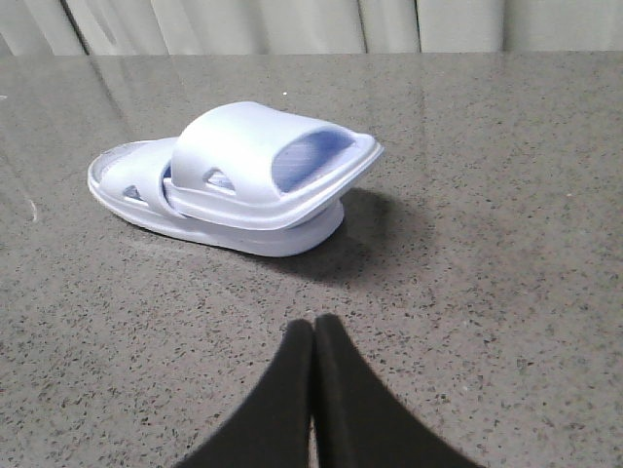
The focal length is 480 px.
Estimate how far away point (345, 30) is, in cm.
62.7
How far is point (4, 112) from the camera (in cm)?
74.2
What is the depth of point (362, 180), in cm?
39.4
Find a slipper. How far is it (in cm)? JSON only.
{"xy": [254, 177], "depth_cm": 27.0}
